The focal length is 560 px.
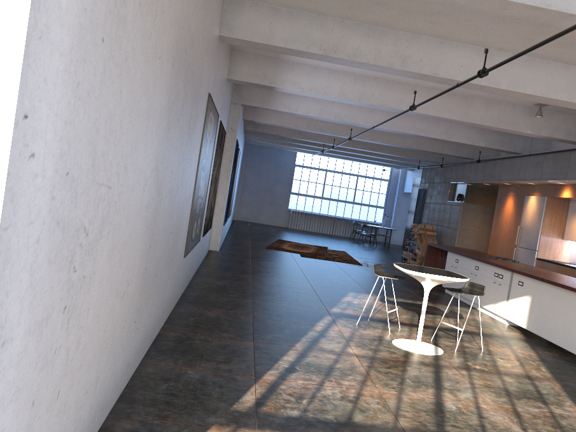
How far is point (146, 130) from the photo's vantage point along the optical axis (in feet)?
11.5

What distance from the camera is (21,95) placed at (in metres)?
1.62

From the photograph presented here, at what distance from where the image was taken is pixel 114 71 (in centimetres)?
256

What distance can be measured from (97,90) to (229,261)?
9.57m

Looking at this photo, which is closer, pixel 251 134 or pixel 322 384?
pixel 322 384

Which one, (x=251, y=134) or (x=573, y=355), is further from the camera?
(x=251, y=134)

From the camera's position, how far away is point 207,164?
28.2ft

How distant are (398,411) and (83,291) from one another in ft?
9.56

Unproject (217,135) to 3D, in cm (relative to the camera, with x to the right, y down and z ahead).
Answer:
(-124, -142, 994)

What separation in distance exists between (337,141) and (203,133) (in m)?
12.3

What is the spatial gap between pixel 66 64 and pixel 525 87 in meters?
7.05

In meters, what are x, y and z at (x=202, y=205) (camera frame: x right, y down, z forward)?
(-1.34, -0.16, 8.86)

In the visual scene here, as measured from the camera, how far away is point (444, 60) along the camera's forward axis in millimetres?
7511

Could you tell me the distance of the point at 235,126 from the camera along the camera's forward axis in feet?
43.3

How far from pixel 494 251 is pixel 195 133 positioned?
10722 millimetres

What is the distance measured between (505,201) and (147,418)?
1274 centimetres

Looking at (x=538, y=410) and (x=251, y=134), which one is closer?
(x=538, y=410)

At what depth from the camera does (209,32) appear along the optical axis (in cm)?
619

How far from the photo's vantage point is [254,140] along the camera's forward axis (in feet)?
74.2

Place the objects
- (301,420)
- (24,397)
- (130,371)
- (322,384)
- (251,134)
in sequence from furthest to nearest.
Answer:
(251,134) → (322,384) → (130,371) → (301,420) → (24,397)

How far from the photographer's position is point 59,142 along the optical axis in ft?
6.54

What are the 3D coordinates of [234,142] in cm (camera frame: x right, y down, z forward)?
(-124, -171, 1322)

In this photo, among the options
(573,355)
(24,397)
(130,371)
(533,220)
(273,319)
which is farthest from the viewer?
(533,220)
